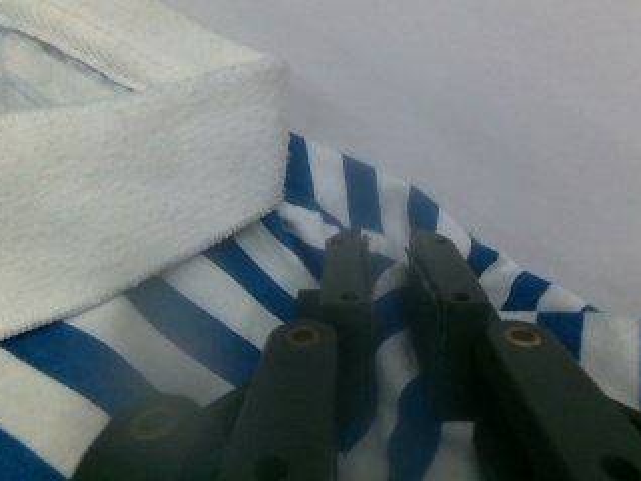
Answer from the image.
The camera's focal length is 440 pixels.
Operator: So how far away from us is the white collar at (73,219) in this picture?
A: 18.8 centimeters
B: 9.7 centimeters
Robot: B
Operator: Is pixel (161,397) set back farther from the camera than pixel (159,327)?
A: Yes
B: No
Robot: B
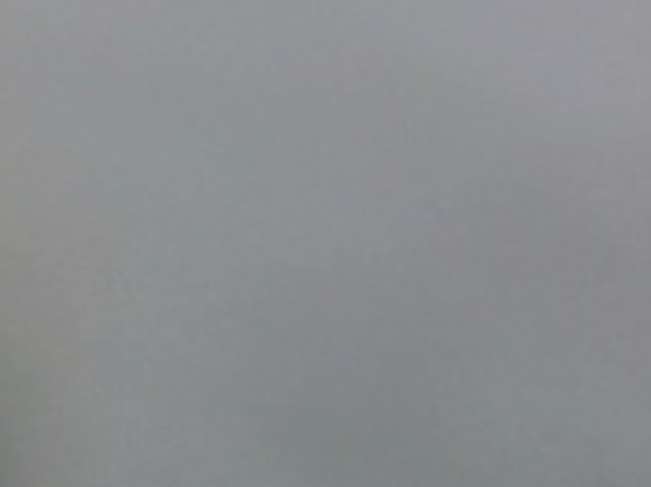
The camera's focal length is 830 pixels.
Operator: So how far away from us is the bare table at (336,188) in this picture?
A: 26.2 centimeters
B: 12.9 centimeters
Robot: A
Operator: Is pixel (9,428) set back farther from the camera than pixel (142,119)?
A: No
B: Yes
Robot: A
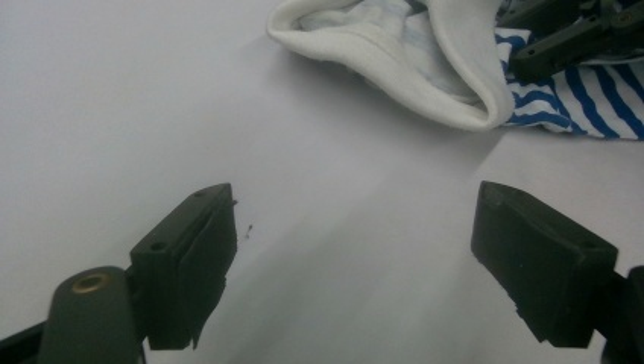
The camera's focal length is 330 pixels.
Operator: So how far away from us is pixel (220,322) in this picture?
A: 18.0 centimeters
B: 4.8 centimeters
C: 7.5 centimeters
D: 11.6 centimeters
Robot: D
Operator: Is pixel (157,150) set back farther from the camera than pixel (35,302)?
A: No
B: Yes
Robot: B
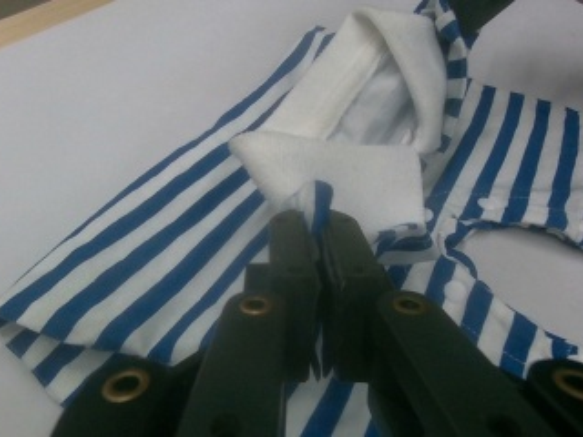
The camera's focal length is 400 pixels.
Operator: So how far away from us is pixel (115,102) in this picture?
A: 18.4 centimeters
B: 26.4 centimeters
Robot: B
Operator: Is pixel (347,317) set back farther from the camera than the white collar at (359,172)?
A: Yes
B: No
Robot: B
